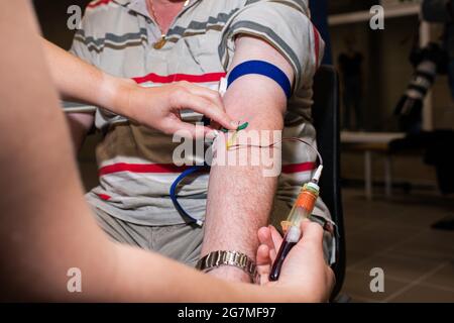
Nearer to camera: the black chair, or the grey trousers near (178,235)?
The grey trousers
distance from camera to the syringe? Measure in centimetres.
Approx. 92.5 cm
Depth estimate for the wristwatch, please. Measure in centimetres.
Approx. 95.1 cm
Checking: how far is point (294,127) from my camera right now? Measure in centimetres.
Approx. 117.5 cm
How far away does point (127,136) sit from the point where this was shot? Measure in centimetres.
Approx. 123.6 cm
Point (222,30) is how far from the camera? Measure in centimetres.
Approx. 116.4 cm
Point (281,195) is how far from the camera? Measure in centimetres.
Approx. 116.5 cm
